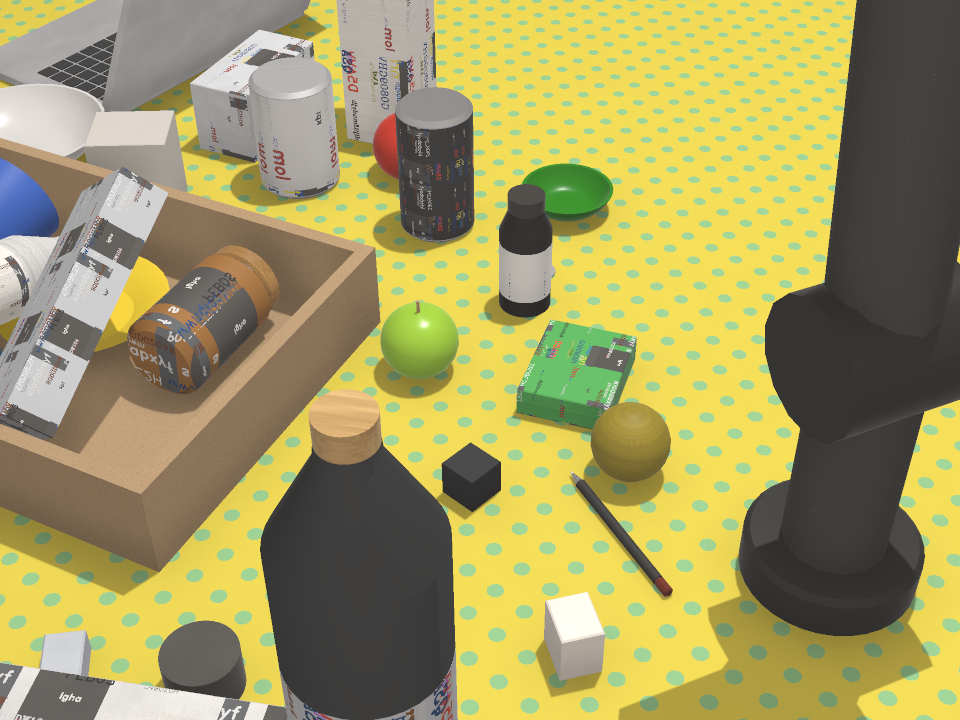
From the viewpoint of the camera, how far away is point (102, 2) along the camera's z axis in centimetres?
155.1

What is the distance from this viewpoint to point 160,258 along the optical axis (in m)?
1.18

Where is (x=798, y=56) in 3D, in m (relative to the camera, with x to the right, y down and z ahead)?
(0.343, -0.327, 1.465)

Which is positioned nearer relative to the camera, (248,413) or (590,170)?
(248,413)

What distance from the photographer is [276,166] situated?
1237 millimetres

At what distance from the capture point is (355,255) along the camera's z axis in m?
1.06

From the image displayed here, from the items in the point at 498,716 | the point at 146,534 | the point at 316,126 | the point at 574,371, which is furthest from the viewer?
the point at 316,126

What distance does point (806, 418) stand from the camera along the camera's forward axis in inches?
31.06

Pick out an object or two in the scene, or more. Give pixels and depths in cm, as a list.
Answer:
- bowl (571, 190): 125.9 cm
- cylinder (203, 660): 82.1 cm

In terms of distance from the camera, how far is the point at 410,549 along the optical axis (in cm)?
59.6

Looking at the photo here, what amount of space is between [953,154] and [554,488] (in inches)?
15.57

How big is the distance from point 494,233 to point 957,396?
20.78 inches

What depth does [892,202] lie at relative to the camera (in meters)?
0.70

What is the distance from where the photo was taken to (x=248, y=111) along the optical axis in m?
1.27

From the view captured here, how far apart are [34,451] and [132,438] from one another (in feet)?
0.39

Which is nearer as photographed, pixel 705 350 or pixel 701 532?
pixel 701 532

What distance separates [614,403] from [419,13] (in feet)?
1.49

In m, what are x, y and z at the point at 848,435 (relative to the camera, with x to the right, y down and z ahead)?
(0.204, 0.042, 0.756)
